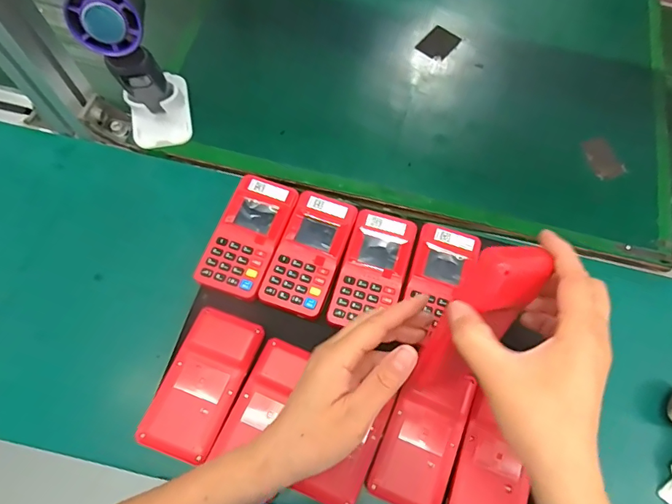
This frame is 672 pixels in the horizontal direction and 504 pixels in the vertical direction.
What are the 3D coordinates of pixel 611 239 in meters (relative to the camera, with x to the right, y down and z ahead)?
(0.295, -0.013, 0.451)

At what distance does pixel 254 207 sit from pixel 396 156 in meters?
0.166

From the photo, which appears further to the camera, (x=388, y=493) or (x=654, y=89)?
(x=654, y=89)

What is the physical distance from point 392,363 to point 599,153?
39.1cm

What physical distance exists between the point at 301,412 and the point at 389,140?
1.077 feet

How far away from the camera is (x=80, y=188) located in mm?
487

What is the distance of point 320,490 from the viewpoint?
0.347m

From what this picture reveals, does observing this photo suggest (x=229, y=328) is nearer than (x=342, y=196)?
Yes

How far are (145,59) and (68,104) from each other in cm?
14.1

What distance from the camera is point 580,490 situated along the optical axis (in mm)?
228

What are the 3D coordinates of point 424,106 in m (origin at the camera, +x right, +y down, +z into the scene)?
(0.106, -0.171, 0.519)

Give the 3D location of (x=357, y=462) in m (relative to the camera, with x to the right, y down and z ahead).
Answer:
(0.018, 0.173, 0.358)

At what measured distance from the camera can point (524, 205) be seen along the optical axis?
1.522 ft

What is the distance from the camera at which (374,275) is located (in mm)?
420

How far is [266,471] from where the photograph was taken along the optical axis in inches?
10.79

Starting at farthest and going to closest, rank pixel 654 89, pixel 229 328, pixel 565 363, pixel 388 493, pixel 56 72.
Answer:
pixel 654 89, pixel 56 72, pixel 229 328, pixel 388 493, pixel 565 363

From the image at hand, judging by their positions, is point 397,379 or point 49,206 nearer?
point 397,379

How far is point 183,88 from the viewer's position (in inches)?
20.76

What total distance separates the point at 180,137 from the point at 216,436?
313 mm

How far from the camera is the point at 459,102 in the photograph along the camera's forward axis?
51.9 centimetres

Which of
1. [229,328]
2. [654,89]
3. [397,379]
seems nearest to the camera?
[397,379]

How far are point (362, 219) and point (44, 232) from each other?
31.7 centimetres

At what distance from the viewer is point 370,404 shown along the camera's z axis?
0.906ft
